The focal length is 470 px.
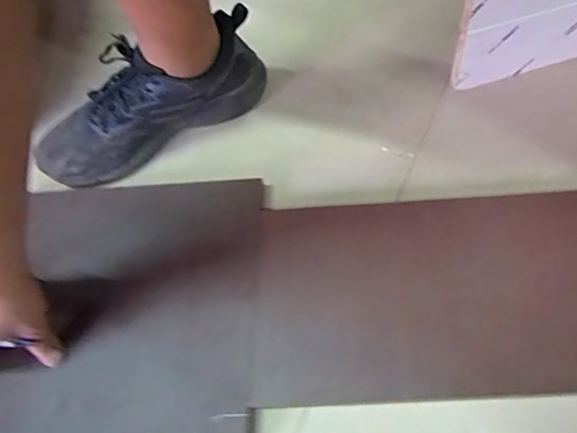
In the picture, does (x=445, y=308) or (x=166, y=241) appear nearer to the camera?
(x=445, y=308)

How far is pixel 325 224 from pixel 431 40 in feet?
1.06

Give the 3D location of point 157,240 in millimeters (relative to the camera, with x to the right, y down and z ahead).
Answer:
(-142, 26, 541)

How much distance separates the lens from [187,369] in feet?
1.51

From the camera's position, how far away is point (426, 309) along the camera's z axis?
454 millimetres

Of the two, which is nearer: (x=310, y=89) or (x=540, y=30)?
(x=540, y=30)

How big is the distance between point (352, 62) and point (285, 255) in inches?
11.97

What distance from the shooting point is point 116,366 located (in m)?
0.48

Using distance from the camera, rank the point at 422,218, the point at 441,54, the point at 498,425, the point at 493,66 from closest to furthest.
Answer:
1. the point at 498,425
2. the point at 422,218
3. the point at 493,66
4. the point at 441,54

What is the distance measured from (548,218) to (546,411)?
0.19 m

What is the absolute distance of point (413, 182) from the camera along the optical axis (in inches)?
21.21

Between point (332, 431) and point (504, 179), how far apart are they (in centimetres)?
32.8

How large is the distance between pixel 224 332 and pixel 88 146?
27.7 centimetres

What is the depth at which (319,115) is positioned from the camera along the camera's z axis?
0.60m

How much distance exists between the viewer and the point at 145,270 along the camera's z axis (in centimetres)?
52.8

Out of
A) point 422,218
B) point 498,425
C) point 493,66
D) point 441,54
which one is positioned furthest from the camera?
point 441,54

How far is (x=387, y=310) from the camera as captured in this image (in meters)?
0.46

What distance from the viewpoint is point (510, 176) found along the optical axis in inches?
20.58

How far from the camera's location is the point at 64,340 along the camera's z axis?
0.50 metres

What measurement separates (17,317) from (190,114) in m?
0.28

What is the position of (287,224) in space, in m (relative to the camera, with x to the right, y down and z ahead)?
(0.001, 0.008, 0.516)

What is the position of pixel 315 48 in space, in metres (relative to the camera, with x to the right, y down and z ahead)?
(0.039, -0.237, 0.654)

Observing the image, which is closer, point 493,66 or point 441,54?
point 493,66
